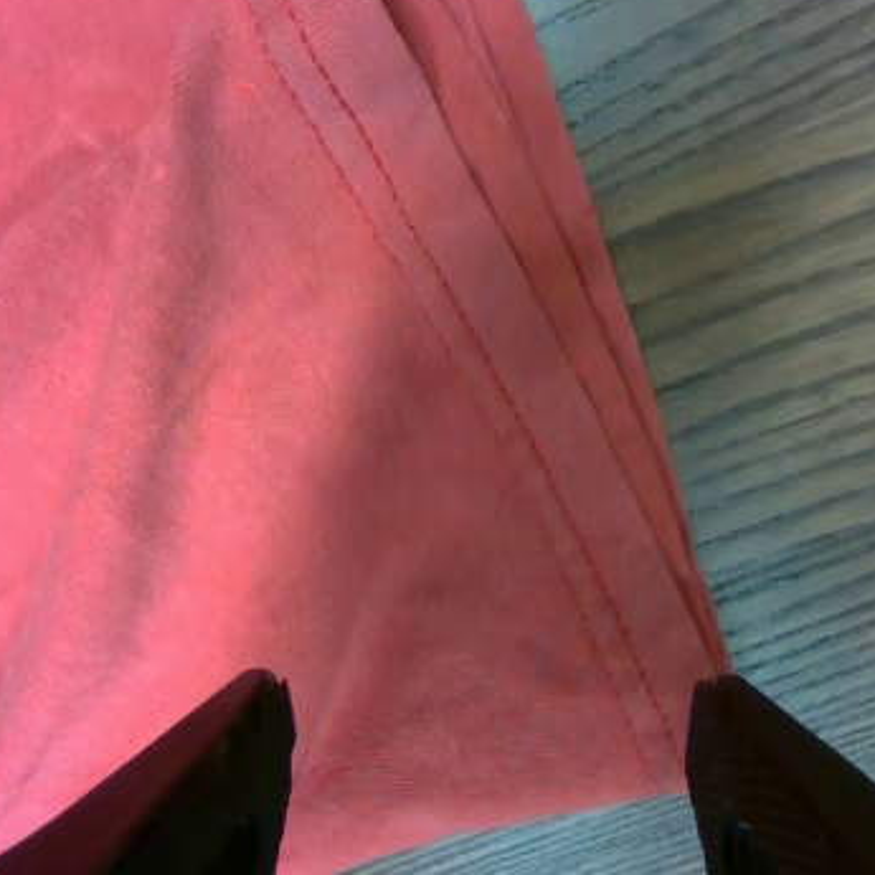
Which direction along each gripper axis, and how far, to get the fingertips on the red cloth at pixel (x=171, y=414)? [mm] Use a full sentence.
The gripper-frame move from the fingertips to the red cloth at pixel (x=171, y=414) is 59 mm to the left, 7 mm up and 68 mm forward.
